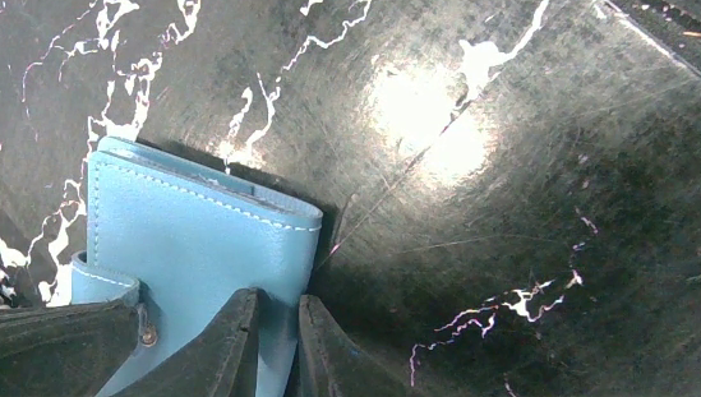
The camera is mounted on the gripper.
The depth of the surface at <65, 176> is 7 inches.
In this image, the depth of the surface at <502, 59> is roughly 5 inches.
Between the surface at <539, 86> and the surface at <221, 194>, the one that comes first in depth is the surface at <539, 86>.
